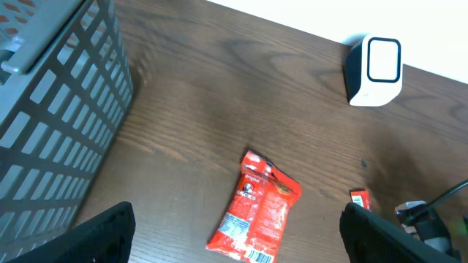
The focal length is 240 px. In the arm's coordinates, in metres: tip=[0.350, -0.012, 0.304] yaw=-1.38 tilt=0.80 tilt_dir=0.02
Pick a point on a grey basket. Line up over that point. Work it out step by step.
Grey basket: pixel (67, 88)
Spot straight below the gripper: (199, 213)
Error right in the image ≈ -0.128 m
Error up in the image ≈ 0.100 m
Image right, in the arm's axes = (cos(yaw), sin(yaw)) = (cos(-1.38), sin(-1.38)) = (0.190, -0.982)
Image up, in the arm's axes = (-sin(yaw), cos(yaw)) = (0.982, 0.190)
Move = error right · image right + error up · image up = -0.128 · (0.190, -0.982) + 0.100 · (0.982, 0.190) = (0.074, 0.145) m
New position = tip + move = (0.350, -0.012) + (0.074, 0.145) = (0.424, 0.133) m
Length of the move = √(0.074² + 0.145²) = 0.163 m
Lined up before the move (within 0.02 m)? 0.163 ≥ 0.02, so no
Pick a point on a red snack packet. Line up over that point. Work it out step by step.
Red snack packet: pixel (246, 239)
Spot straight below the gripper: (199, 213)
Error right in the image ≈ 0.070 m
Error up in the image ≈ -0.037 m
Image right, in the arm's axes = (cos(yaw), sin(yaw)) = (cos(-1.38), sin(-1.38)) = (0.190, -0.982)
Image up, in the arm's axes = (-sin(yaw), cos(yaw)) = (0.982, 0.190)
Move = error right · image right + error up · image up = 0.070 · (0.190, -0.982) + (-0.037) · (0.982, 0.190) = (-0.023, -0.076) m
New position = tip + move = (0.350, -0.012) + (-0.023, -0.076) = (0.327, -0.088) m
Length of the move = √((-0.023)² + (-0.076)²) = 0.079 m
Lined up before the move (within 0.02 m)? 0.079 ≥ 0.02, so no
